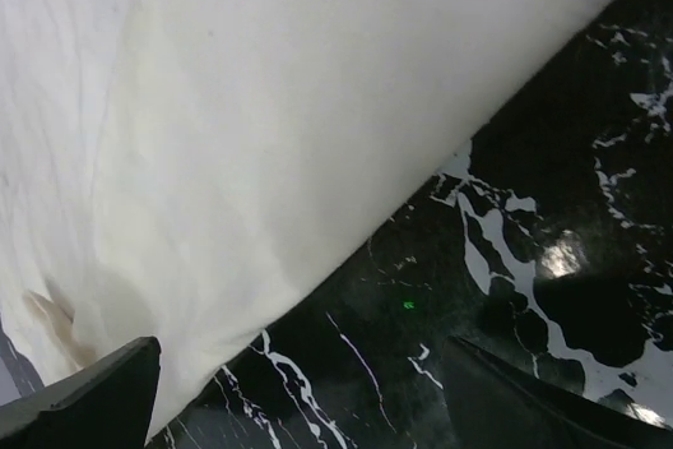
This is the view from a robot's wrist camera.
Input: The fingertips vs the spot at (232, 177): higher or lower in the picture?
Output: lower
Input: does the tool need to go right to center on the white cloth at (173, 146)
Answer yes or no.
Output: no
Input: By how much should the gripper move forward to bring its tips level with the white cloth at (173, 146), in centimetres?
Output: approx. 11.2 cm
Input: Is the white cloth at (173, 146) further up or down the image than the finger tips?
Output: up
